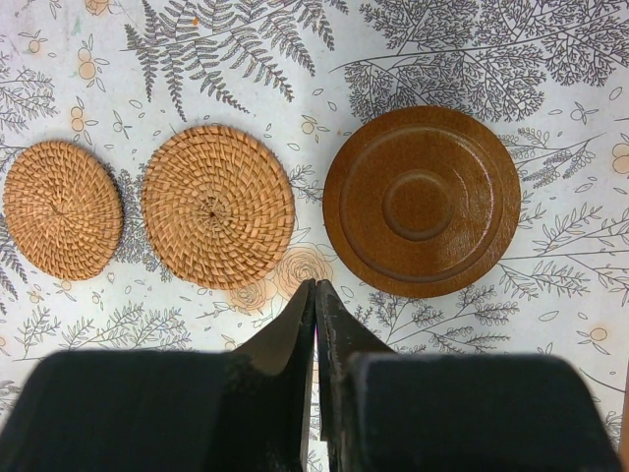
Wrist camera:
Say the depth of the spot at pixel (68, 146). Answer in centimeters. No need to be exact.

Around 26cm.

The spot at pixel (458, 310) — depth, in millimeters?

Approximately 236mm.

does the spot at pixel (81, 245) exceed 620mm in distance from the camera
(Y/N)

N

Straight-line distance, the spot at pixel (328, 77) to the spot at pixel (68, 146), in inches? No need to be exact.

~7in

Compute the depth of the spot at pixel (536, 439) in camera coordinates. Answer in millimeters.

Estimated at 29mm.

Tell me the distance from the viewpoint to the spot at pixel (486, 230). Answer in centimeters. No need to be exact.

21cm from the camera.

